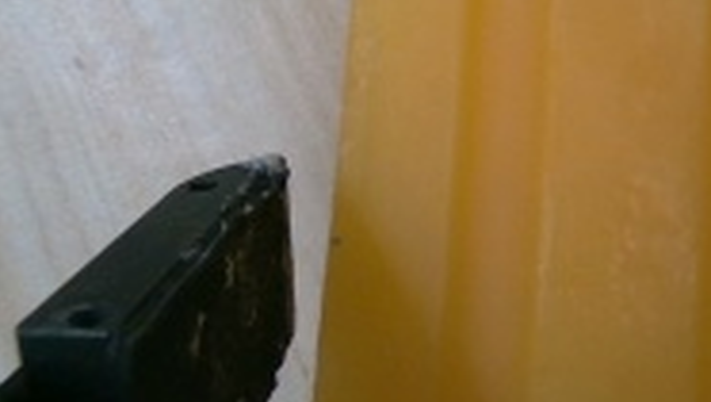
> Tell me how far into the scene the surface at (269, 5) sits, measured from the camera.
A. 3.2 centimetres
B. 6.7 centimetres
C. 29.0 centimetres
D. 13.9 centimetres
D
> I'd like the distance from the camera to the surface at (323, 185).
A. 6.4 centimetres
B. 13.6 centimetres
B
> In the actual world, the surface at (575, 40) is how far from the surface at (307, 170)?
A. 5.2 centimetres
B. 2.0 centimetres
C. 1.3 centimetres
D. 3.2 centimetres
A
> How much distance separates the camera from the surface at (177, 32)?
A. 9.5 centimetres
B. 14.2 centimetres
B
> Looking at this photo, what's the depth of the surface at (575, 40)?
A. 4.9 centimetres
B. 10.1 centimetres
B
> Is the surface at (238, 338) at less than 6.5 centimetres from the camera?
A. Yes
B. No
B
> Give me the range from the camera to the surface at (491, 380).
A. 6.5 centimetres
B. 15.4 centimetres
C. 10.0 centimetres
C
